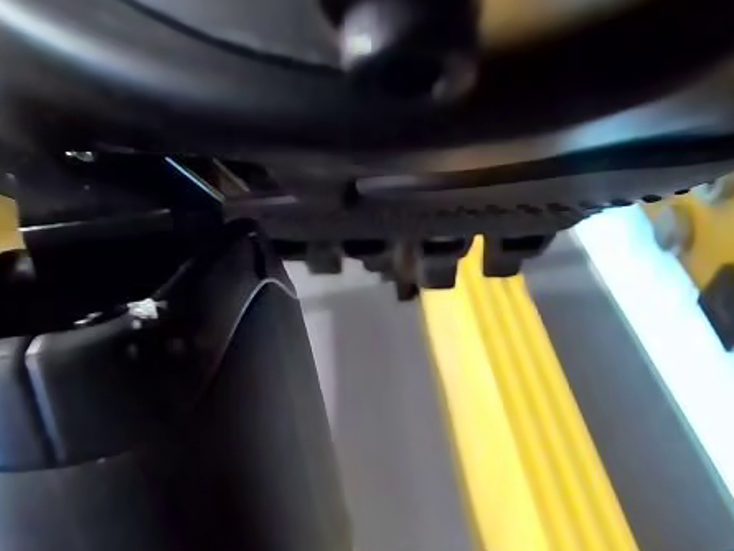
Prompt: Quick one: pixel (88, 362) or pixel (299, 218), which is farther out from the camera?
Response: pixel (299, 218)

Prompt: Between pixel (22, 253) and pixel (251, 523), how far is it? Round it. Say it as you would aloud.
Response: five centimetres

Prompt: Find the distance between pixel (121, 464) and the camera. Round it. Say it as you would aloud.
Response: five centimetres

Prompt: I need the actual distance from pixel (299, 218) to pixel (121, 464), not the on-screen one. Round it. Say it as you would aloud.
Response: four centimetres

